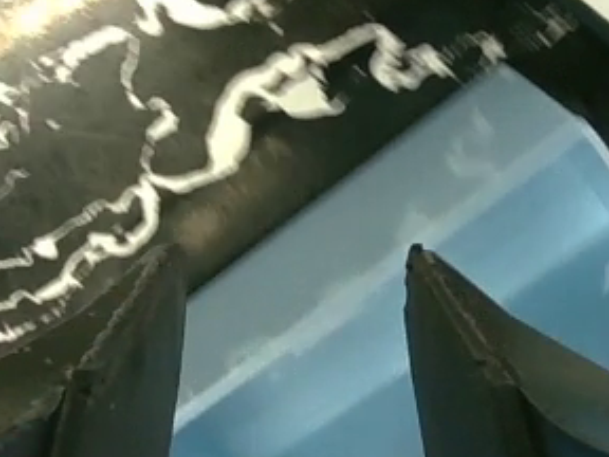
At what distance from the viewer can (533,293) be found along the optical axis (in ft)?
0.928

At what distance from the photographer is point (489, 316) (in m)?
0.110

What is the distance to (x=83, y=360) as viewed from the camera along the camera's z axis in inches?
3.74

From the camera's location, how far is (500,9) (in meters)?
0.247

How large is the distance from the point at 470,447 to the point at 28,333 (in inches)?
8.75

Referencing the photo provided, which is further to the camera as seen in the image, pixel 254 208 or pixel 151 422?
pixel 254 208

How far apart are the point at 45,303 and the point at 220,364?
87mm

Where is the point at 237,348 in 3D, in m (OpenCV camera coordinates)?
(-0.018, 0.032, 0.227)

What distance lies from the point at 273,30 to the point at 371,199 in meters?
0.058

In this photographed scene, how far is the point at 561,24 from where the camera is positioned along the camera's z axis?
25.1 cm

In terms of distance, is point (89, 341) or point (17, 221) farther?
point (17, 221)

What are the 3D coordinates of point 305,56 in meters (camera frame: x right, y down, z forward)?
(0.000, -0.053, 0.249)

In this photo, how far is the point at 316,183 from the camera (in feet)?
0.881

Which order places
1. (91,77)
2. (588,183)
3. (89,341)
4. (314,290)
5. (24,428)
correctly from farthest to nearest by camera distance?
(588,183)
(91,77)
(314,290)
(89,341)
(24,428)

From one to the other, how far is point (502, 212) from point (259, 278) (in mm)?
84

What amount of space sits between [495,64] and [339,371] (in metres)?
0.119

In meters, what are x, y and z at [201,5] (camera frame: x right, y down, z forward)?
(-0.030, -0.066, 0.240)

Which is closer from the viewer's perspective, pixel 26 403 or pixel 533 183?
pixel 26 403

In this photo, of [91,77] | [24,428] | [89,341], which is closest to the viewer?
[24,428]

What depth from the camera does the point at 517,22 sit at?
249mm

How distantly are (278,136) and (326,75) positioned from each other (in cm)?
2.5

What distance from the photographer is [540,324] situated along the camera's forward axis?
27.4cm

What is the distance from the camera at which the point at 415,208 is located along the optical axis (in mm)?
219
